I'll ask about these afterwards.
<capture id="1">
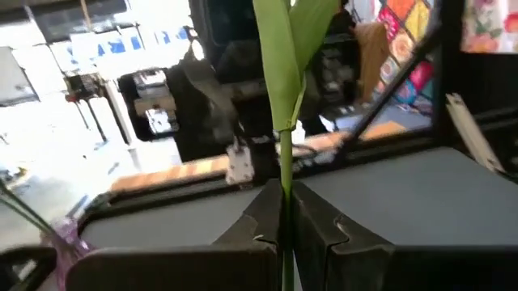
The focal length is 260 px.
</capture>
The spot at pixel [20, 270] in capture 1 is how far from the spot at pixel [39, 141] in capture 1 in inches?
180.1 inches
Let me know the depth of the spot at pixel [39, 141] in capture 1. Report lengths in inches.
152.5 inches
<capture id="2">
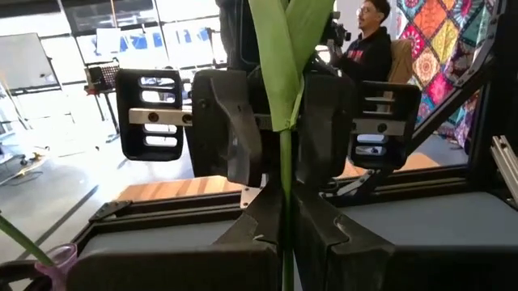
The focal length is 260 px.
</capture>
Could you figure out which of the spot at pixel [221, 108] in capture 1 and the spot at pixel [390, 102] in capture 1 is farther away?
The spot at pixel [390, 102] in capture 1
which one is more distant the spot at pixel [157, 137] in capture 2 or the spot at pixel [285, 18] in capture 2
The spot at pixel [157, 137] in capture 2
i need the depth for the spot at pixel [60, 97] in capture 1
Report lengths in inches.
149.2 inches
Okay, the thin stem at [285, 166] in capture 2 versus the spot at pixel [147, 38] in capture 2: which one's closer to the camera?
The thin stem at [285, 166] in capture 2
